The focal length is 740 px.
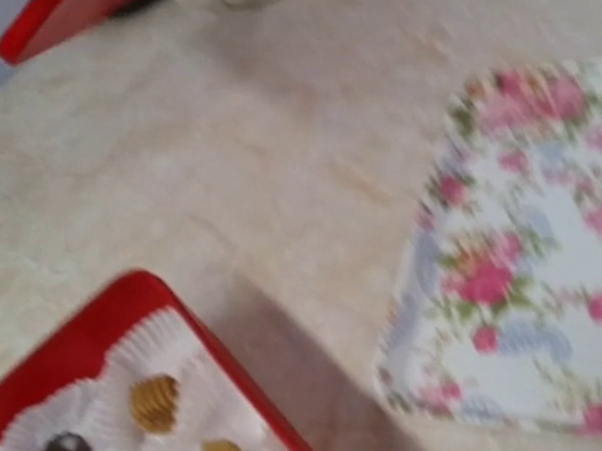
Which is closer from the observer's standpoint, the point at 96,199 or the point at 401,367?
the point at 401,367

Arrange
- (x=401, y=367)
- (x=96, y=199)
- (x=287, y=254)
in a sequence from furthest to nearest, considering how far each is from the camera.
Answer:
(x=96, y=199), (x=287, y=254), (x=401, y=367)

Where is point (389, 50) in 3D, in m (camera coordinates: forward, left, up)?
(0.500, -0.061, 0.121)

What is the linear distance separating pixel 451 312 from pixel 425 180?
0.306 ft

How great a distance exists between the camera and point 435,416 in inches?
11.91

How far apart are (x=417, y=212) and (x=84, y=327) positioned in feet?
0.605

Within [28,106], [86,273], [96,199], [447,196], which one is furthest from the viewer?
[28,106]

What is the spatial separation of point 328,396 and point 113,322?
12.1 centimetres

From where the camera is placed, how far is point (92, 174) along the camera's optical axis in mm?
564

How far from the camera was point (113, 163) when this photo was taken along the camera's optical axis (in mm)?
560

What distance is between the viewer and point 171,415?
0.348 m

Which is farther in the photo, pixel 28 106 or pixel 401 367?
pixel 28 106

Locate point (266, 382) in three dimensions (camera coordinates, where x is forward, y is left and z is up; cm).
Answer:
(36.5, 1.7, -7.8)

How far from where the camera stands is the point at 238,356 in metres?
0.383

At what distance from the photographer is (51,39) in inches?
15.47

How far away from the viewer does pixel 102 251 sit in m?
0.494

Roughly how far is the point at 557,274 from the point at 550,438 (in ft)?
0.257

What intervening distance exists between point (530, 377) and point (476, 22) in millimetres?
269

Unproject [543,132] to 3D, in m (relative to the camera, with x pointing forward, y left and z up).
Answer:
(0.386, -0.131, 0.050)

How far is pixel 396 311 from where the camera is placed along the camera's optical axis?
33.8 centimetres

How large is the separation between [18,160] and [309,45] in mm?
285

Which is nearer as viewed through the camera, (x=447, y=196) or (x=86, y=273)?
(x=447, y=196)

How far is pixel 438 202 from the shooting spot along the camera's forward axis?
1.239 feet
